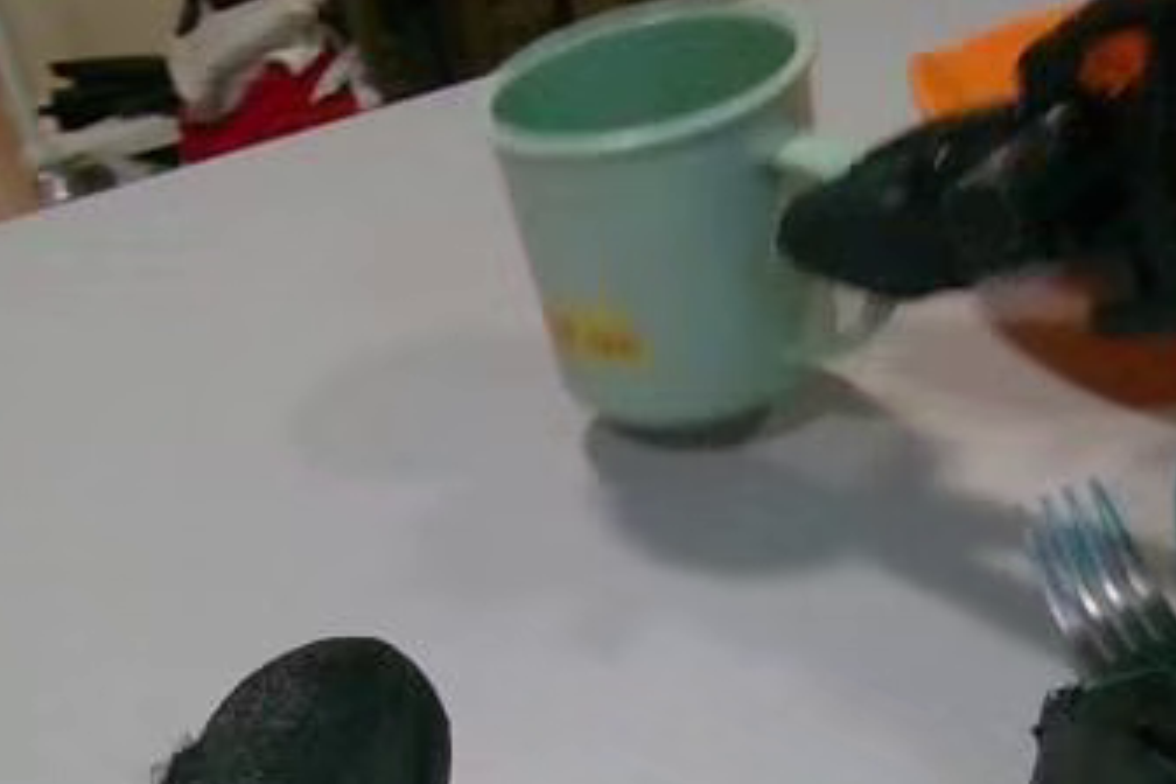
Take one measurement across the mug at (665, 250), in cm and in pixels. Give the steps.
Real span ~ 11.9 cm
Opposite edges: (645, 5), (681, 434)
Span in the image = sqrt((681 - 645)**2 + (434 - 5)**2) = 431 px
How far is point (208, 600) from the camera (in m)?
0.364
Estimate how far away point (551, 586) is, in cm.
34.4
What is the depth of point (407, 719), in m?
0.092
